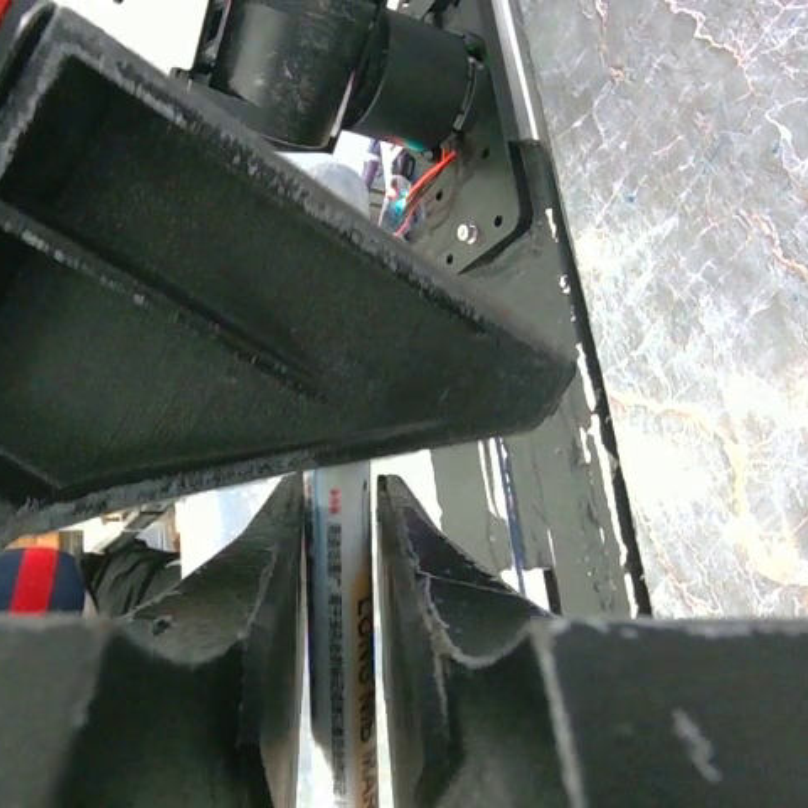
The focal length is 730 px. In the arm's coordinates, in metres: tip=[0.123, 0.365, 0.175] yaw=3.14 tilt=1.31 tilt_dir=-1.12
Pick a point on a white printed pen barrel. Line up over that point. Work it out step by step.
White printed pen barrel: at (337, 554)
Where the gripper would land: (794, 501)
Error right in the picture ≈ 0.027 m, after correcting for the viewing angle (in raw pixels, the point is left of the landing spot)
Error up in the picture ≈ -0.012 m
Picture right, in the arm's axes = (cos(yaw), sin(yaw)) = (cos(3.14), sin(3.14)) = (-1.000, 0.002)
Picture up, in the arm's axes = (-sin(yaw), cos(yaw)) = (-0.002, -1.000)
Move = error right · picture right + error up · picture up = 0.027 · (-1.000, 0.002) + (-0.012) · (-0.002, -1.000) = (-0.027, 0.012) m
Goal = tip + move = (0.123, 0.365) + (-0.027, 0.012) = (0.096, 0.377) m
Length of the move = √((-0.027)² + 0.012²) = 0.030 m
Lined up to begin with (within 0.02 m)? 0.030 ≥ 0.02, so no
